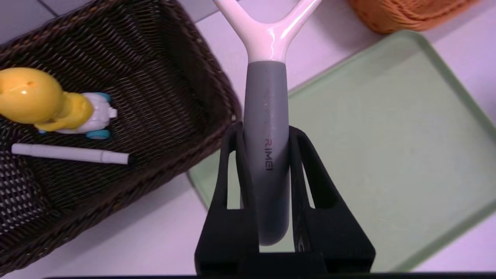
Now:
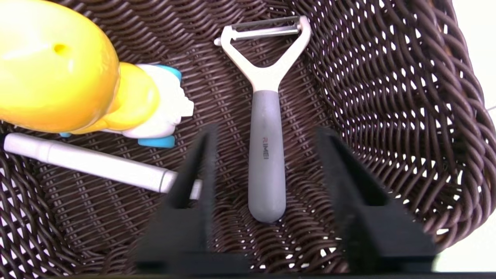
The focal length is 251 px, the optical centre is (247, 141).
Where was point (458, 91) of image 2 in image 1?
[211, 76]
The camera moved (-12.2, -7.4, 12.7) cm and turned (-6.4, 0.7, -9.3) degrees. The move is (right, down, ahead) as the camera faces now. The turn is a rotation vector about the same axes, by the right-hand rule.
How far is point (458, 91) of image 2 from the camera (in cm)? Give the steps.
Same point in image 1: (211, 76)
Lens distortion: small
With the camera's turn undone = (211, 76) rotated by (6.4, -0.7, 9.3) degrees = (220, 40)
Parallax in x = 220 - 458 = -238 px
Pixels from centre = 220 - 247 = -27 px
Depth = (focal length * move right - pixels from centre * move ahead) / parallax = (251 * (-12.2) - (-27) * 12.7) / (-238) = (-3062.2 - (-342.9)) / (-238) = -2719.3 / (-238) = 11.4 cm
